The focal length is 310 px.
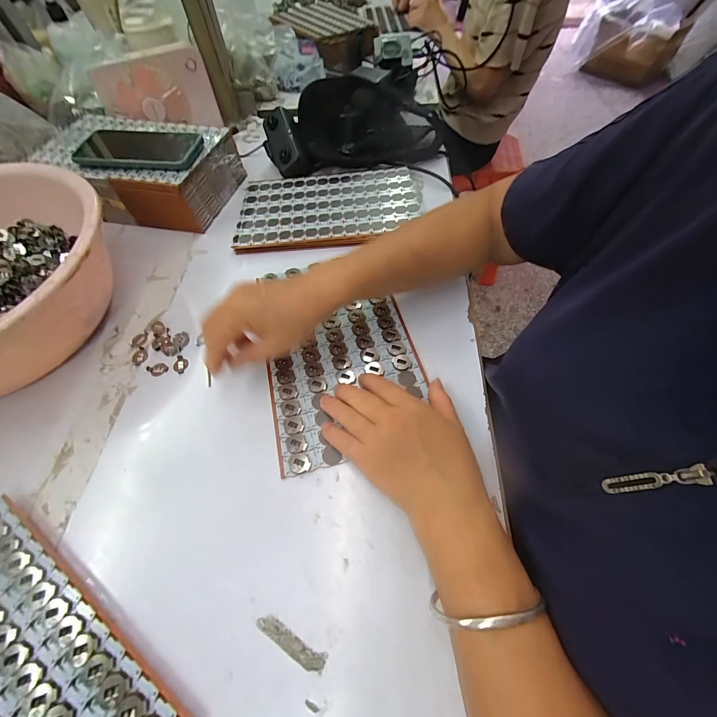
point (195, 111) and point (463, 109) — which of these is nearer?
point (195, 111)

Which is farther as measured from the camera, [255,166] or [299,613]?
[255,166]

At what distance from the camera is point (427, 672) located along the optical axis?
0.213 meters

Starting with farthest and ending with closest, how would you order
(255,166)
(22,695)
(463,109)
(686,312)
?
1. (463,109)
2. (255,166)
3. (22,695)
4. (686,312)

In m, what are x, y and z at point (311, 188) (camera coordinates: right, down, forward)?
(-0.072, -0.263, 0.485)

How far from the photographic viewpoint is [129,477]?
0.946ft

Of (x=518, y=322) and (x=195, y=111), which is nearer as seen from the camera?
(x=195, y=111)

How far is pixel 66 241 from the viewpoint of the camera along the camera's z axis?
0.429 meters

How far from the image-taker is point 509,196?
288 mm

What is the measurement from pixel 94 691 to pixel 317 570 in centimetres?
15.9

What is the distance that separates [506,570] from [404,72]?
83.3 cm

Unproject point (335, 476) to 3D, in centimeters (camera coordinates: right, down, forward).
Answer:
(-2.0, 10.6, 28.0)

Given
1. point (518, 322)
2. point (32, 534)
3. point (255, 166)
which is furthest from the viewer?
point (518, 322)

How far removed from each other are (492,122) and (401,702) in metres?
1.189

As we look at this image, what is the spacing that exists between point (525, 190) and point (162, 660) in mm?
459

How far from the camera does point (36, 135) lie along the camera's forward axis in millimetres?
481

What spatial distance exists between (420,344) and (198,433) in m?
0.248

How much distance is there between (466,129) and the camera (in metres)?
0.904

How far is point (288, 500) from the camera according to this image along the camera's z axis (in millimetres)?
274

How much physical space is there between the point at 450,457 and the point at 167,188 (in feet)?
1.516

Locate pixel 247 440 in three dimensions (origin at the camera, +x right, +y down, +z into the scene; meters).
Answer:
(-0.107, 0.080, 0.305)

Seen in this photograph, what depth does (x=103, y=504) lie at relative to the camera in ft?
0.905

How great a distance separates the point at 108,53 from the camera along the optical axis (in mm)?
514
